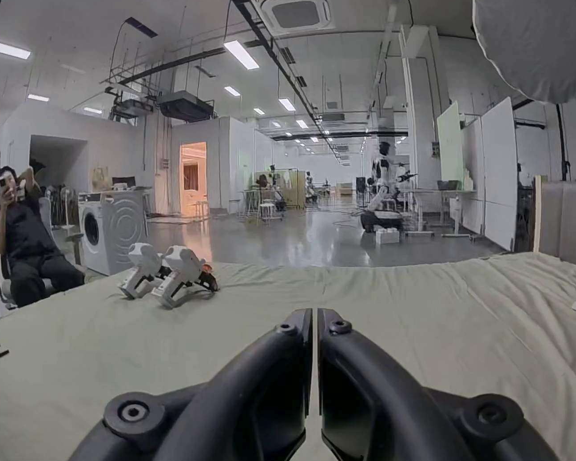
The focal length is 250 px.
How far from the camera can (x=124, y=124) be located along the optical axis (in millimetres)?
6139

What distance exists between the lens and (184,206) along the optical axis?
721.7 centimetres

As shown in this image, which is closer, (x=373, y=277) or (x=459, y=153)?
(x=373, y=277)

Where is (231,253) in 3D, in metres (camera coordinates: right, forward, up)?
(-0.775, 3.416, -0.327)

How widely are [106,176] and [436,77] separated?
6734 mm

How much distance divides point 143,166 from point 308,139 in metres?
5.142

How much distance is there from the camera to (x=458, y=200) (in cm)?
353.7

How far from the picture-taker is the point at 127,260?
2.310m

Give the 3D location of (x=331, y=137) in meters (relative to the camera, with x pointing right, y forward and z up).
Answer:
(1.235, 6.916, 2.723)

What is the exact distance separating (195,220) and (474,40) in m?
9.104

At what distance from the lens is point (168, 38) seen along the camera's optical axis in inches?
181.52

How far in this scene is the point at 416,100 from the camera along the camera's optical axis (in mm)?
4860

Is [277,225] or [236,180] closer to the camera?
[277,225]

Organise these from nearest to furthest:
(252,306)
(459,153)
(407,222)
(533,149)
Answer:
(252,306) < (459,153) < (407,222) < (533,149)

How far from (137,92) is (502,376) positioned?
25.941ft

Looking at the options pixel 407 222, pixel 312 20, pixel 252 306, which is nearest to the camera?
pixel 252 306

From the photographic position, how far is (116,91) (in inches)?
210.38

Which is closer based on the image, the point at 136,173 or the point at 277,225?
the point at 277,225

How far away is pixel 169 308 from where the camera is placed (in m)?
0.710

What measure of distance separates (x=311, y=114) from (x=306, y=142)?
2.980ft

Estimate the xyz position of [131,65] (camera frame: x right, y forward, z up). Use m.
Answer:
(-4.736, 5.362, 4.574)

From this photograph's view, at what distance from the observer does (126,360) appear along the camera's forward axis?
43.6cm

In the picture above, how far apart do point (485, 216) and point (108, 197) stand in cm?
451.7
